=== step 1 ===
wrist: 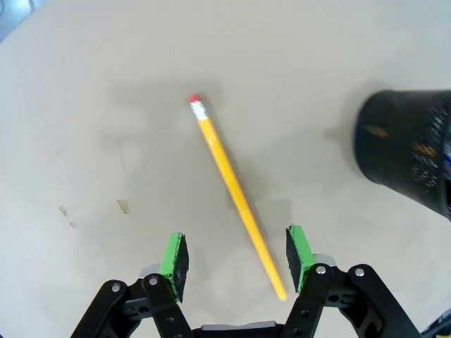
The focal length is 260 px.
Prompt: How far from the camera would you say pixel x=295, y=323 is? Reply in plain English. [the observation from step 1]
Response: Maybe 7.1 centimetres.

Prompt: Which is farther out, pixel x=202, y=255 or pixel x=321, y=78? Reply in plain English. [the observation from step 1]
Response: It would be pixel x=202, y=255.

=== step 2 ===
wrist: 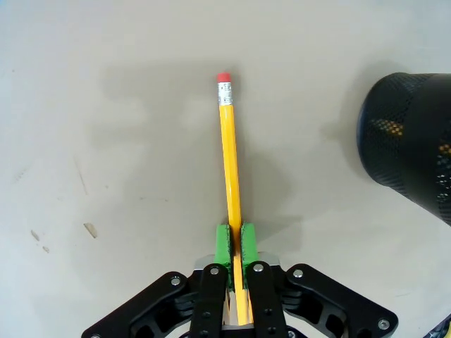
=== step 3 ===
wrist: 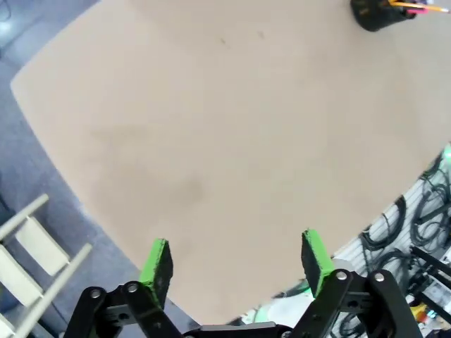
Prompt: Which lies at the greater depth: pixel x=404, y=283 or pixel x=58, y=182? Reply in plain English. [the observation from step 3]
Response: Pixel x=58, y=182 is further away.

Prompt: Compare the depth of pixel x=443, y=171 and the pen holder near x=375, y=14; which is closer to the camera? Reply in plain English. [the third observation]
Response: The pen holder near x=375, y=14 is the nearer one.

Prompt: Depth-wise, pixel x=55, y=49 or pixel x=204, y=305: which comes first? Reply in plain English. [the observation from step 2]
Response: Pixel x=204, y=305, it seems.

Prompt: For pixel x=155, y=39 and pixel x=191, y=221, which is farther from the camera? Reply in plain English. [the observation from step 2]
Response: Looks like pixel x=191, y=221.

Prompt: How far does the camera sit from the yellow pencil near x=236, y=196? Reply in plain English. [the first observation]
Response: That's 18.2 centimetres.

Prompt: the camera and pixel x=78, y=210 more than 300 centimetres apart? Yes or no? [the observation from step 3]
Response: No

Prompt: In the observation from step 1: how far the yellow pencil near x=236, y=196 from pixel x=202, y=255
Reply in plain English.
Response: They're about 5.8 centimetres apart.

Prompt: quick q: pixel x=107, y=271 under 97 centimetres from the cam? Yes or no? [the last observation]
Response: No

